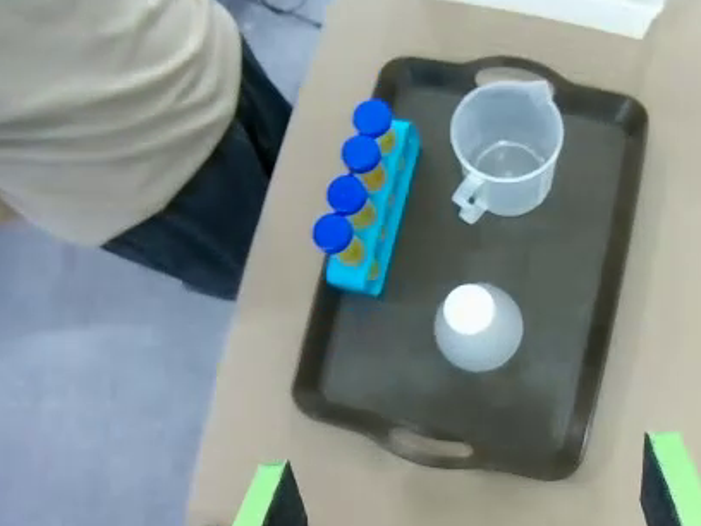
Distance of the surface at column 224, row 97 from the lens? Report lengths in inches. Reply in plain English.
The depth of the surface at column 224, row 97 is 27.9 in.

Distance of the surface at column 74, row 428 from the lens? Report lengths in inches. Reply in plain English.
The depth of the surface at column 74, row 428 is 67.9 in.

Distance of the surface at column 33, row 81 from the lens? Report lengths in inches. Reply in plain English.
The depth of the surface at column 33, row 81 is 19.4 in.

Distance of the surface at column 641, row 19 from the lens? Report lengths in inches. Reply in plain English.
The depth of the surface at column 641, row 19 is 22.5 in.

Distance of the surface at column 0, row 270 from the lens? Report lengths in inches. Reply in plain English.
The depth of the surface at column 0, row 270 is 76.1 in.

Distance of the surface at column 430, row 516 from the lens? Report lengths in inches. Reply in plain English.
The depth of the surface at column 430, row 516 is 22.5 in.

